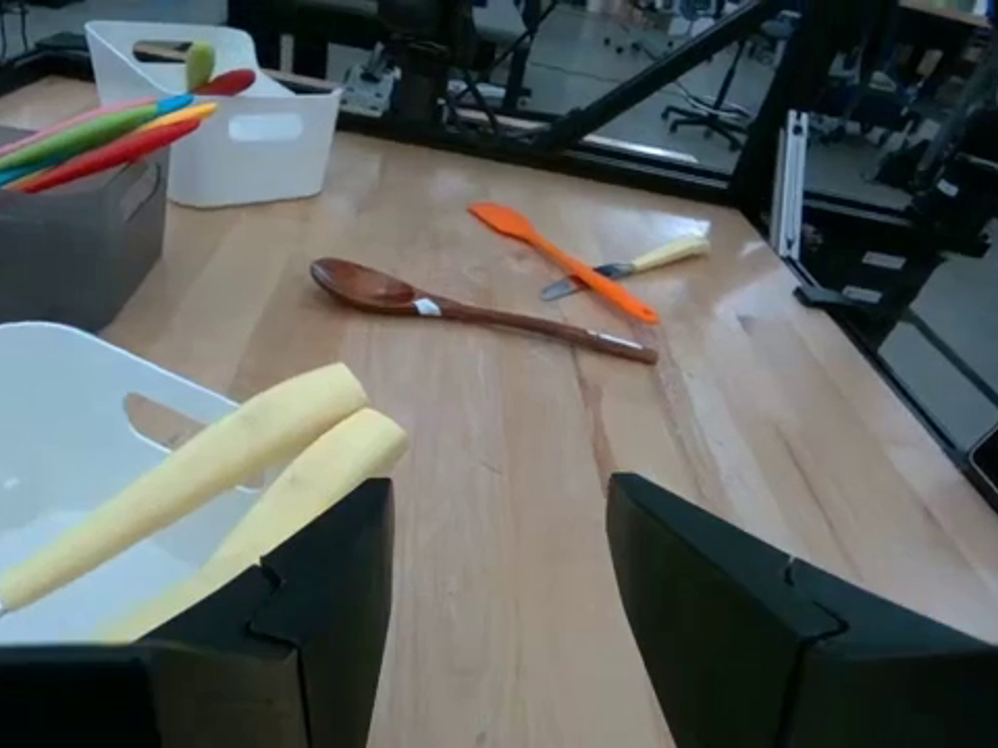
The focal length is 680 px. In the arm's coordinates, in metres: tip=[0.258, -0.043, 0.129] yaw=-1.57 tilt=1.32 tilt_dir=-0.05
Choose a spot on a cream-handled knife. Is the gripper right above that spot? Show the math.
Cream-handled knife: at (287, 416)
Spot straight below the gripper: below the picture
Error right in the picture ~ -0.043 m
Error up in the picture ~ 0.069 m
Picture right, in the arm's axes = (cos(yaw), sin(yaw)) = (cos(-1.57), sin(-1.57)) = (0.001, -1.000)
Picture up, in the arm's axes = (-sin(yaw), cos(yaw)) = (1.000, 0.001)
Move = error right * picture right + error up * picture up = -0.043 * (0.001, -1.000) + 0.069 * (1.000, 0.001) = (0.069, 0.043) m
Target = tip + move = (0.258, -0.043) + (0.069, 0.043) = (0.327, 0.000) m
Distance to move = sqrt(0.069**2 + 0.043**2) = 0.081 m
Lined up (within 0.02 m)? 0.081 >= 0.02, so no
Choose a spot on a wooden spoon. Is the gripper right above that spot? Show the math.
Wooden spoon: at (375, 291)
Spot straight below the gripper: below the picture
Error right in the picture ~ -0.025 m
Error up in the picture ~ 0.295 m
Picture right, in the arm's axes = (cos(yaw), sin(yaw)) = (cos(-1.57), sin(-1.57)) = (0.001, -1.000)
Picture up, in the arm's axes = (-sin(yaw), cos(yaw)) = (1.000, 0.001)
Move = error right * picture right + error up * picture up = -0.025 * (0.001, -1.000) + 0.295 * (1.000, 0.001) = (0.295, 0.025) m
Target = tip + move = (0.258, -0.043) + (0.295, 0.025) = (0.553, -0.018) m
Distance to move = sqrt(0.295**2 + 0.025**2) = 0.296 m
Lined up (within 0.02 m)? 0.296 >= 0.02, so no
